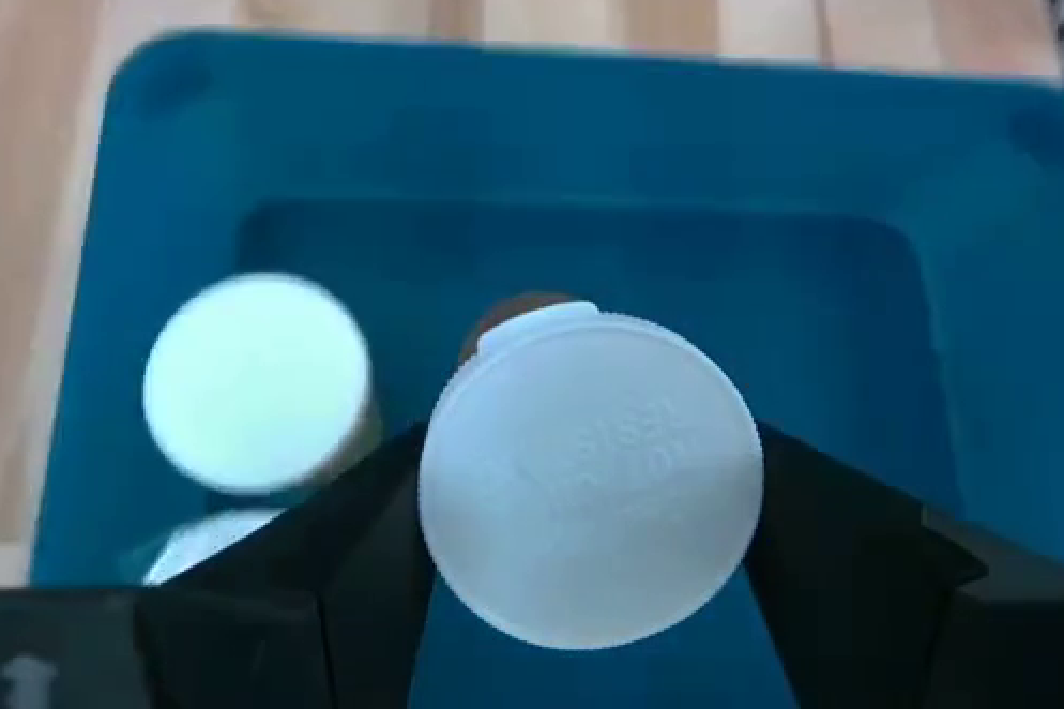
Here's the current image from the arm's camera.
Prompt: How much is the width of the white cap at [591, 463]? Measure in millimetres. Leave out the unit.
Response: 44

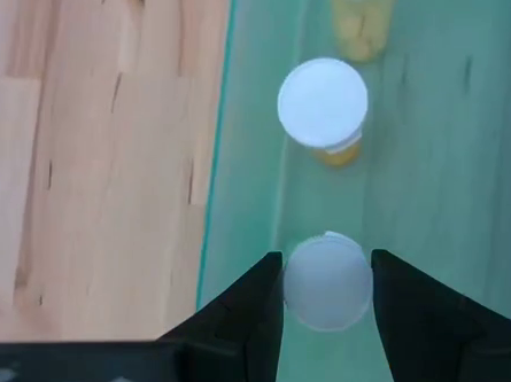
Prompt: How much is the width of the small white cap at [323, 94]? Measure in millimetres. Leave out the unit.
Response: 26

